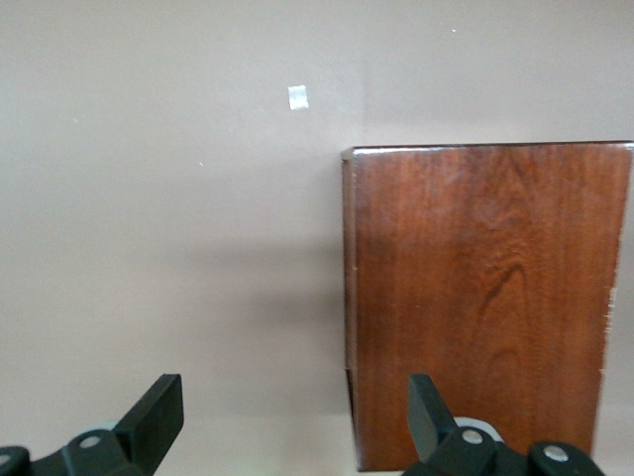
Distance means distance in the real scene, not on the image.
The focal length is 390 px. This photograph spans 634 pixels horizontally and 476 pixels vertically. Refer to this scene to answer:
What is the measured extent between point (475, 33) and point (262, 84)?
0.301 metres

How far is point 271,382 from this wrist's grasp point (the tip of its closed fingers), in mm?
489

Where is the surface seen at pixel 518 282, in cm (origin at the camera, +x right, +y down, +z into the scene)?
(19.3, 3.9, 37.1)

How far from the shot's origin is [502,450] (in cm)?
10.5

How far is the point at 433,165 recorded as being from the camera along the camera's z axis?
0.348 metres

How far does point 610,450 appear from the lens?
654 mm

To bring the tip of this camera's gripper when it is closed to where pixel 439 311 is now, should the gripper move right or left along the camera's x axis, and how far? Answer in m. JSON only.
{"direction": "right", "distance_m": 0.127}

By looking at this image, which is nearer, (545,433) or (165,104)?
(545,433)

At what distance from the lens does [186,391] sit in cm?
62.2

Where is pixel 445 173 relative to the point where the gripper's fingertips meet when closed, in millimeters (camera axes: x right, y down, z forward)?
(124, -125, 185)

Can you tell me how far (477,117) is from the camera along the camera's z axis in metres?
0.543

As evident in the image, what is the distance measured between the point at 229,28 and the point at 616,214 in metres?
0.505

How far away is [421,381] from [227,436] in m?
0.601

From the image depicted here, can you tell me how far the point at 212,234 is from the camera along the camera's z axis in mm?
571

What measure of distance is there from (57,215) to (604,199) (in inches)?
27.00

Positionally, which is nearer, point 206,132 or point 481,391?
point 481,391

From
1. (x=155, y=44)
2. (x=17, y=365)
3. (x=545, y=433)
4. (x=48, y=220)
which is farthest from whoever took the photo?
(x=17, y=365)

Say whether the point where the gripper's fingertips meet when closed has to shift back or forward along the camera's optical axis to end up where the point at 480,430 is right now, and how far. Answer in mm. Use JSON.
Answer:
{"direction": "back", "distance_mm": 35}

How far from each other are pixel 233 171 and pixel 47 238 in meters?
0.300

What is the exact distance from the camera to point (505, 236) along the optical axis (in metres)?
0.362

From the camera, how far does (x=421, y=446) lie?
0.130 m

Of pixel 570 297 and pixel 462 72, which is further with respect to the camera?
pixel 462 72

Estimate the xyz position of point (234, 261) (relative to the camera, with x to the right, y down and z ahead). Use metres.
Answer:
(-0.129, 0.029, 0.580)

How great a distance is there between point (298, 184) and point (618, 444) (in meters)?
0.696

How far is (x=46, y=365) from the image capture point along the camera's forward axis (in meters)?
0.610

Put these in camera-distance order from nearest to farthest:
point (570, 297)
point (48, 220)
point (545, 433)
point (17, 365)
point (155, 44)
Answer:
1. point (570, 297)
2. point (545, 433)
3. point (155, 44)
4. point (48, 220)
5. point (17, 365)

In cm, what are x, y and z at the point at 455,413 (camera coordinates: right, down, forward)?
(14.1, 17.8, 39.9)
